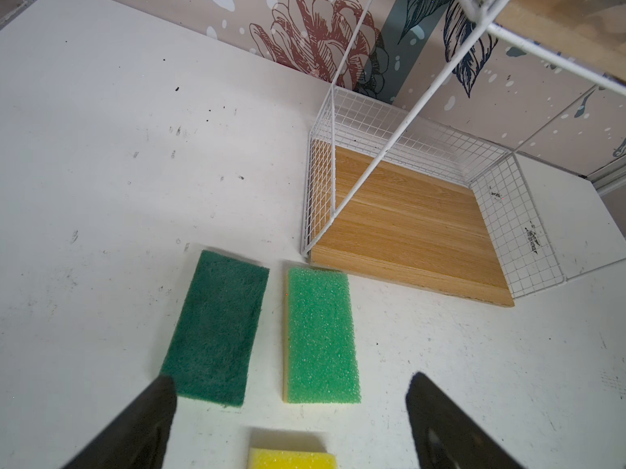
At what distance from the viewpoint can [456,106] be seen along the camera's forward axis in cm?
59.0

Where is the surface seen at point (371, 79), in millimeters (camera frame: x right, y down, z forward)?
(113, -285, 542)

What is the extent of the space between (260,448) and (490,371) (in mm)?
280

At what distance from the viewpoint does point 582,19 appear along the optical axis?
0.16m

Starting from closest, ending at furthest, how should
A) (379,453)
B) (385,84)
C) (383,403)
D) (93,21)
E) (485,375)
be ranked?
(379,453) → (383,403) → (485,375) → (93,21) → (385,84)

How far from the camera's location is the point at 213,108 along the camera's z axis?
0.37 meters

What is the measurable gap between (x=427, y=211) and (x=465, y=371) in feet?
0.65

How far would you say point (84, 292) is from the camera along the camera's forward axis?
220 millimetres

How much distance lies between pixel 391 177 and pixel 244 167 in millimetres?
219

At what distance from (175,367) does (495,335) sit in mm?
379

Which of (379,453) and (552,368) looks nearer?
(379,453)

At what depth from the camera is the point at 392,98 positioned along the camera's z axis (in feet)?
1.88

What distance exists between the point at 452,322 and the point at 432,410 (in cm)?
31.0

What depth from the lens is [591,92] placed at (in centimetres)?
57.5

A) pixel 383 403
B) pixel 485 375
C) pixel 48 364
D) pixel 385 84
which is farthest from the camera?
pixel 385 84

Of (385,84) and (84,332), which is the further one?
(385,84)

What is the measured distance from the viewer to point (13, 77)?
281mm

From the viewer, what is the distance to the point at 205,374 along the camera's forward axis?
21.0 cm

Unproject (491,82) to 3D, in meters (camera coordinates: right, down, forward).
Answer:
(0.345, -0.278, 0.558)

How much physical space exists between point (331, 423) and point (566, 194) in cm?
68.3

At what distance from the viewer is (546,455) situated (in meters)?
0.32

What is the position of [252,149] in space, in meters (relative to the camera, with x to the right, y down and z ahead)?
(-0.084, -0.108, 0.362)

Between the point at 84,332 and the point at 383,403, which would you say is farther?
the point at 383,403
